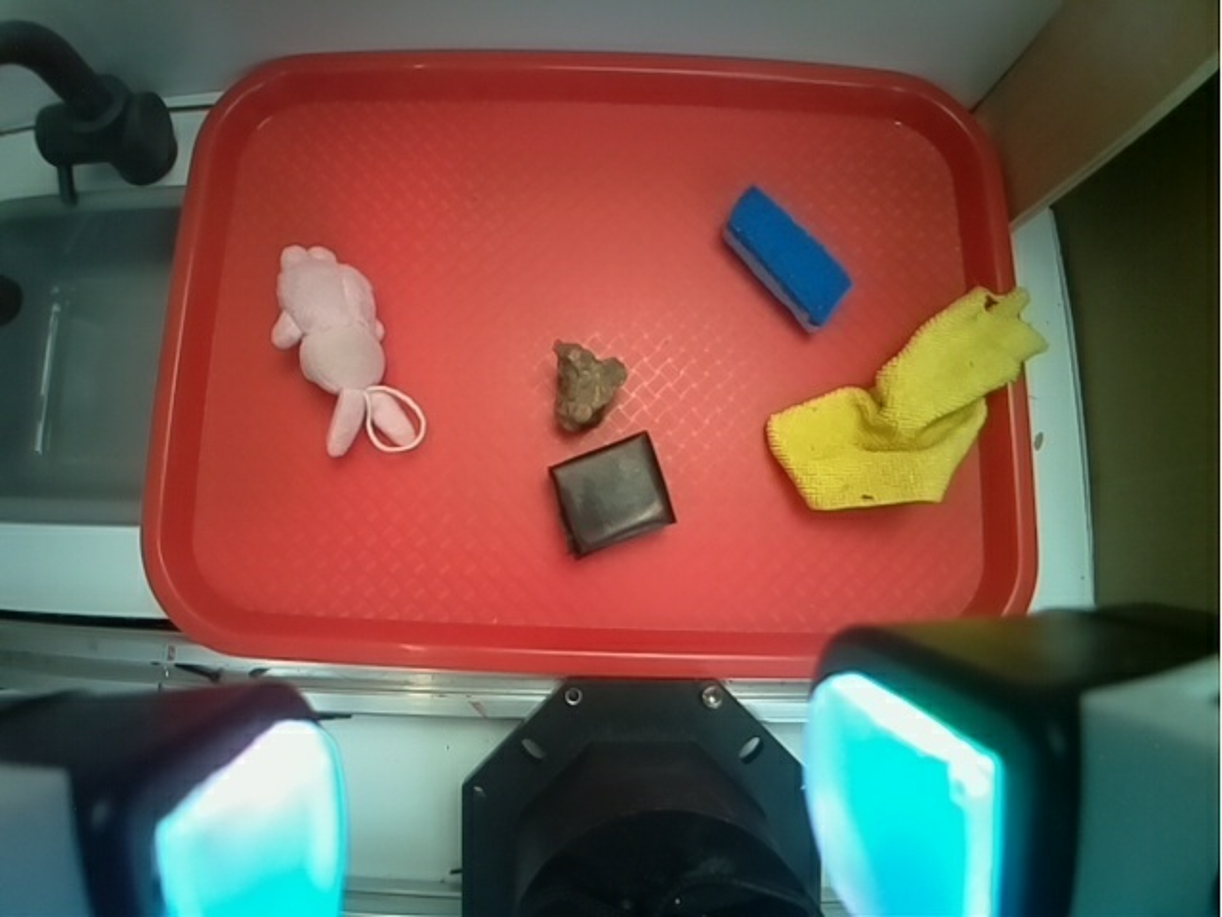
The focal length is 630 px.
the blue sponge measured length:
68 millimeters
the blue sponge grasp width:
32 millimeters
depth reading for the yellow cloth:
269 millimeters
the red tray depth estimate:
279 millimeters
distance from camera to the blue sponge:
291 millimeters
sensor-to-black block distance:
273 millimeters
